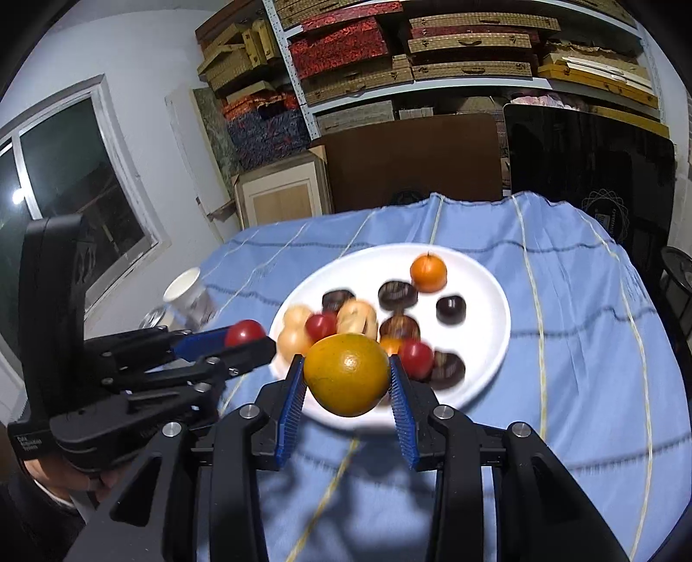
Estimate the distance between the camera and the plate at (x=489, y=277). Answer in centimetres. That's 26 cm.
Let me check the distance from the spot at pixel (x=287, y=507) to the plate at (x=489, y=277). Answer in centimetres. Roughly 30 cm.
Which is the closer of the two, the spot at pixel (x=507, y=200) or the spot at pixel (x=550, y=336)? The spot at pixel (x=550, y=336) is in front.
